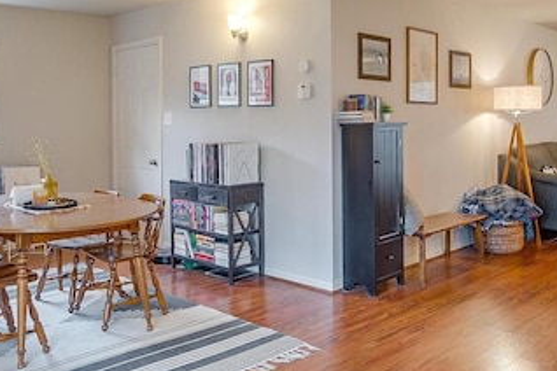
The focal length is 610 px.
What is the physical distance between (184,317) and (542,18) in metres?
5.26

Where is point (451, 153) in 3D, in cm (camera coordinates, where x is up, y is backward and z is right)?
(32, -584, 164)

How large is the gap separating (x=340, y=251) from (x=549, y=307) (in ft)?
4.80

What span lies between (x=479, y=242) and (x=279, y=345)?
293 cm

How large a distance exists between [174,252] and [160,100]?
1551 millimetres

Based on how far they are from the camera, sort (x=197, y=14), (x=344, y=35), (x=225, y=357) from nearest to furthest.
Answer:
1. (x=225, y=357)
2. (x=344, y=35)
3. (x=197, y=14)

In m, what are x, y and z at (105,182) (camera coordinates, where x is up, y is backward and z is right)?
(0.03, -6.58, -1.89)

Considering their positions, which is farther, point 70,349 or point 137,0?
point 137,0

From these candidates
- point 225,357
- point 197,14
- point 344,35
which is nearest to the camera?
point 225,357

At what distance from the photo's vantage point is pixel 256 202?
194 inches

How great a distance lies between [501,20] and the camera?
6.43 m

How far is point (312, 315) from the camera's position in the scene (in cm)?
402

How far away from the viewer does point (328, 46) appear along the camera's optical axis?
439 centimetres

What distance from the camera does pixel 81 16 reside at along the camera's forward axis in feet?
20.4

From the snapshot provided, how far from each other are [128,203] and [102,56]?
3.02m

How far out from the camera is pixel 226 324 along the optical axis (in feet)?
12.4

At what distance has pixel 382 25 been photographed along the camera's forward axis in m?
4.83

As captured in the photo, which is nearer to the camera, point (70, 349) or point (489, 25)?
point (70, 349)

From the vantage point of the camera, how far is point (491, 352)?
3439mm

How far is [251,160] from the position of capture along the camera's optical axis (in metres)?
4.89

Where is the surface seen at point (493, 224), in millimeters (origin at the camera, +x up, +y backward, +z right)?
(-362, -5853, 2022)

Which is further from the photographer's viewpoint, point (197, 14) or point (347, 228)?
point (197, 14)

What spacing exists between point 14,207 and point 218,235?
1.64m
